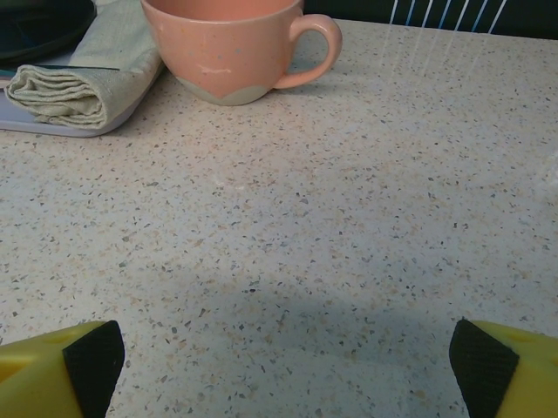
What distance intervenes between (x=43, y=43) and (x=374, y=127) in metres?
0.296

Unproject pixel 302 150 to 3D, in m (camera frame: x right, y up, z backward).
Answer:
(0.016, 0.045, -0.249)

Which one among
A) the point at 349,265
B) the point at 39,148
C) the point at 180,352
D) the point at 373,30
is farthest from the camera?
the point at 373,30

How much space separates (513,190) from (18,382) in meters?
0.268

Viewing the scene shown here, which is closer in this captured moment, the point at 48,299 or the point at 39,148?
the point at 48,299

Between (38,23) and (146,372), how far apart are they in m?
0.372

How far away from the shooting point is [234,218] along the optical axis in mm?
210

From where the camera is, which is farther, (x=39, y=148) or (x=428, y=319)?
(x=39, y=148)

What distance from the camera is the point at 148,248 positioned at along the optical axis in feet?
0.642

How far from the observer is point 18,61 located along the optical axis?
29.7 cm

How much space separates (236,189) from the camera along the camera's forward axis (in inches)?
8.84

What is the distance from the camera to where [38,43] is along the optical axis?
0.307m

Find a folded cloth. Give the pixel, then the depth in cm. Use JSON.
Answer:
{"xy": [78, 83], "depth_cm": 21.2}

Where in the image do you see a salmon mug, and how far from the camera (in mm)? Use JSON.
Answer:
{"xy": [231, 43], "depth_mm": 216}

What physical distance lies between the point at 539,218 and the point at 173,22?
261mm

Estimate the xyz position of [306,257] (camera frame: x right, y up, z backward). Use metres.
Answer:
(0.015, -0.025, -0.194)

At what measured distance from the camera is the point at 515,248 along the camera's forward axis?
0.199 metres

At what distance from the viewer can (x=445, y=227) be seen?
0.682 ft

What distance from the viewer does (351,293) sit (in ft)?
0.591
